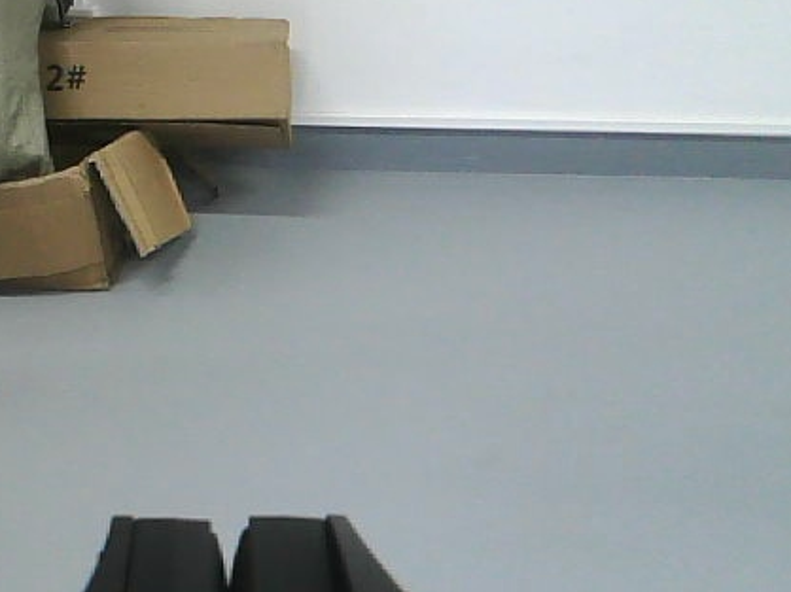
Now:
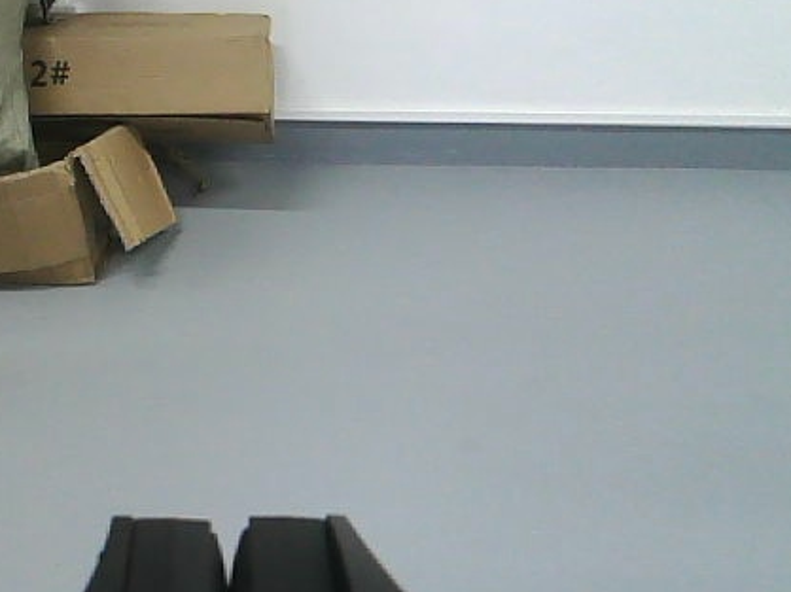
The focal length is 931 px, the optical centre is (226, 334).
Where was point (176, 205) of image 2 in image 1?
[192, 210]
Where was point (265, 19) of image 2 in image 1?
[284, 24]
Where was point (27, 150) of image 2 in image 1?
[42, 155]
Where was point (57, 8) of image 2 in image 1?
[74, 12]
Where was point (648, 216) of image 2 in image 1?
[668, 226]
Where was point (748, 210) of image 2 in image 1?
[770, 221]
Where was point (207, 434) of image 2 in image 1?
[220, 443]
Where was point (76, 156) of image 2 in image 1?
[91, 161]
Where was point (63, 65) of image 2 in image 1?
[79, 69]
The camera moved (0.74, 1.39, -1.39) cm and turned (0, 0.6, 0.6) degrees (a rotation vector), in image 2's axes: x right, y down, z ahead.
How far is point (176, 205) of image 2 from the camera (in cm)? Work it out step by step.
Match in image 1: (192, 210)
Lens distortion: small
Without the rotation = (192, 210) rotated by (0, -0.6, -0.6) degrees = (181, 210)
Parallax in x = 181 − 176 = 5 px, too small to triangulate
Depth ≈ 207.4 cm
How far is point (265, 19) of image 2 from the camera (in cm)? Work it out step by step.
Match in image 1: (284, 24)
Lens distortion: small
Without the rotation = (284, 24) rotated by (0, -0.6, -0.6) degrees = (271, 24)
Parallax in x = 271 − 265 = 6 px, too small to triangulate
Depth ≈ 193.0 cm
